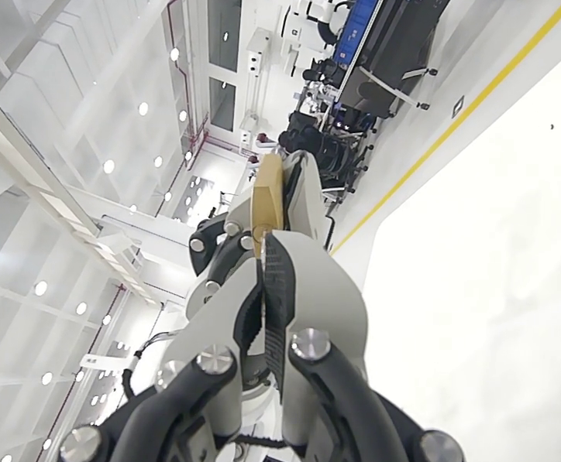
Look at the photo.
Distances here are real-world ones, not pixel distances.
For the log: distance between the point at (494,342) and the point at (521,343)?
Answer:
31 millimeters.
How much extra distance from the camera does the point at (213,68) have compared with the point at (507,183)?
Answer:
6848 millimeters.
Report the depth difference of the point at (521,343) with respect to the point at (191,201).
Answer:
-7443 millimeters.
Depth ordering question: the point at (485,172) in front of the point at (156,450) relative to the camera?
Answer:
No.
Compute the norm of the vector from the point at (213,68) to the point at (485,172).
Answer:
7630 millimeters.
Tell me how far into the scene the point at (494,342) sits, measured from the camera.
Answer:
344 millimeters.
